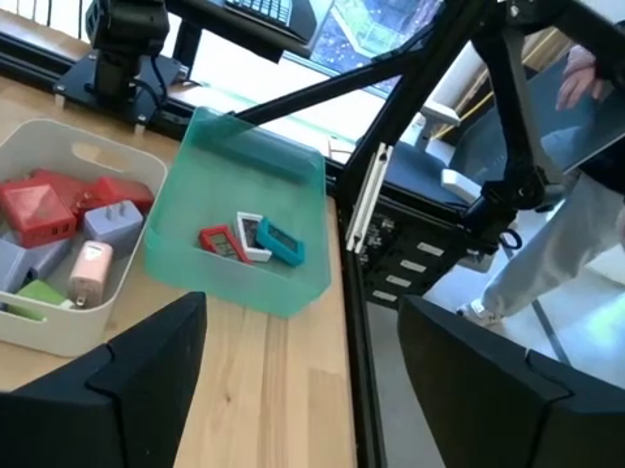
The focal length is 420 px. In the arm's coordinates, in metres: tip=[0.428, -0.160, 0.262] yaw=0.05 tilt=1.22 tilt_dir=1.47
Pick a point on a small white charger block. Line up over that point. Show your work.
Small white charger block: at (248, 222)
Where the gripper would land: below the image
Error right in the image ≈ 0.068 m
Error up in the image ≈ 0.327 m
Image right, in the arm's axes = (cos(yaw), sin(yaw)) = (cos(0.05), sin(0.05)) = (0.999, 0.050)
Image up, in the arm's axes = (-sin(yaw), cos(yaw)) = (-0.050, 0.999)
Move = error right · image right + error up · image up = 0.068 · (0.999, 0.050) + 0.327 · (-0.050, 0.999) = (0.052, 0.330) m
Target = tip + move = (0.428, -0.160) + (0.052, 0.330) = (0.480, 0.170) m
Length of the move = √(0.052² + 0.330²) = 0.334 m
Lined up to begin with (within 0.02 m)? 0.334 ≥ 0.02, so no
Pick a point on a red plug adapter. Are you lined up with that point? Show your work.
Red plug adapter: at (39, 215)
Where the gripper would land: below the image
Error right in the image ≈ -0.131 m
Error up in the image ≈ 0.209 m
Image right, in the arm's axes = (cos(yaw), sin(yaw)) = (cos(0.05), sin(0.05)) = (0.999, 0.050)
Image up, in the arm's axes = (-sin(yaw), cos(yaw)) = (-0.050, 0.999)
Move = error right · image right + error up · image up = -0.131 · (0.999, 0.050) + 0.209 · (-0.050, 0.999) = (-0.141, 0.202) m
Target = tip + move = (0.428, -0.160) + (-0.141, 0.202) = (0.287, 0.042) m
Length of the move = √((-0.141)² + 0.202²) = 0.246 m
Lined up (within 0.02 m)? 0.246 ≥ 0.02, so no
